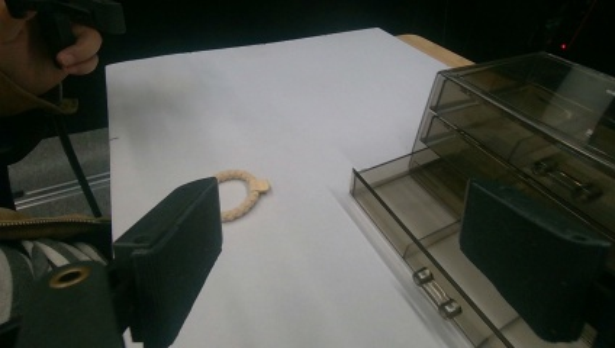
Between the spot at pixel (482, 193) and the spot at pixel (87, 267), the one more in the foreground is the spot at pixel (87, 267).
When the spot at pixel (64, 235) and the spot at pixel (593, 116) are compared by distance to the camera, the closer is the spot at pixel (593, 116).
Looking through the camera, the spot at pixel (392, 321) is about 205 mm away.
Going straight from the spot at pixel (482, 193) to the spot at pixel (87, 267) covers 92 mm.
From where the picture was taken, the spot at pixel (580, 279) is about 62 mm away.
